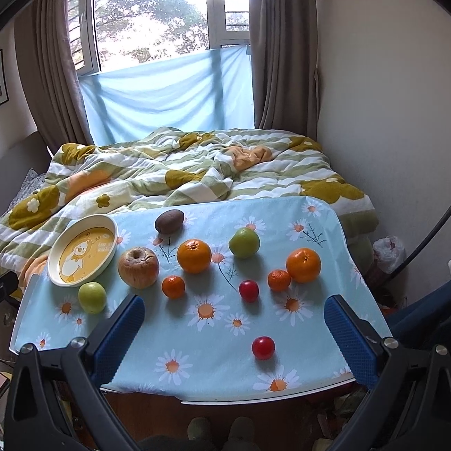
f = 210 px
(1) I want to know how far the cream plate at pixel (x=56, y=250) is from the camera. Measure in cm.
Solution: 37.9 cm
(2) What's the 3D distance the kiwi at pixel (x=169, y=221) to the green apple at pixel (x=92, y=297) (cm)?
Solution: 21.2 cm
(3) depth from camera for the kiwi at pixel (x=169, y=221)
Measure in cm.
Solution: 41.5 cm
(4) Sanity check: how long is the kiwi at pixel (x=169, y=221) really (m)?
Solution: 0.065 m
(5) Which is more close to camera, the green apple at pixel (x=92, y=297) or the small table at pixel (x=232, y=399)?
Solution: the small table
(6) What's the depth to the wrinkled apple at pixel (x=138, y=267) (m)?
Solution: 0.306 m
